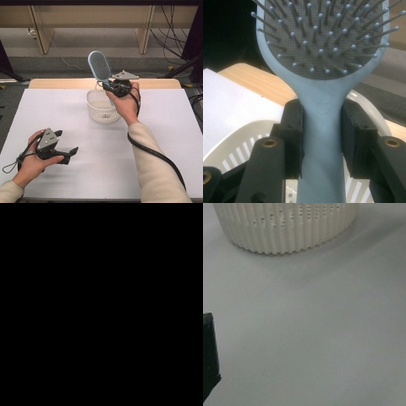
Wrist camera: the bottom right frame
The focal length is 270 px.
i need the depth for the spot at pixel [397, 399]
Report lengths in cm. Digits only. 15.8
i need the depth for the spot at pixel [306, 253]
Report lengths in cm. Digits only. 26.4
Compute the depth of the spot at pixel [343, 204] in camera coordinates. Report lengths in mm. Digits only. 248
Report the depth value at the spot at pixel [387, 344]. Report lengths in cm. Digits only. 18.4
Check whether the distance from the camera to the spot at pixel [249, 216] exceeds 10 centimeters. Yes.
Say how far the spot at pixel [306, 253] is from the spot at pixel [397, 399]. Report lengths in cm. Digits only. 15.8
